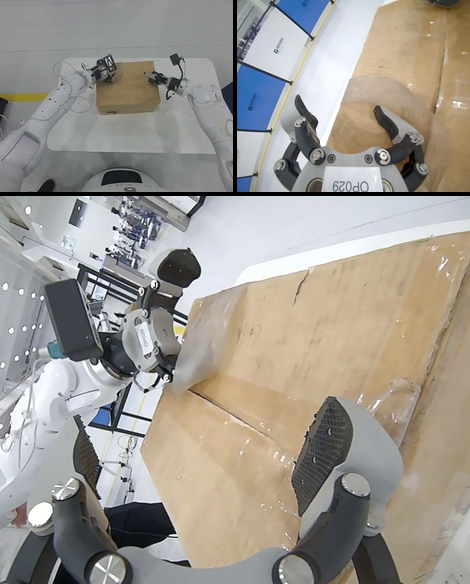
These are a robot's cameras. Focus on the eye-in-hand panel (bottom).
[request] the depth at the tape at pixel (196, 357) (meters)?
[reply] 0.265 meters
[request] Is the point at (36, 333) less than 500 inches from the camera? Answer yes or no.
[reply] Yes
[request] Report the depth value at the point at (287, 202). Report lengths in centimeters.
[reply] 186.2 centimeters
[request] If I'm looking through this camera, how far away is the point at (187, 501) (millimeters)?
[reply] 199 millimeters
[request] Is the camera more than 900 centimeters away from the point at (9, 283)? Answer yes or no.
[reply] No
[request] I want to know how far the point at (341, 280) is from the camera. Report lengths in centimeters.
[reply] 14.7 centimeters
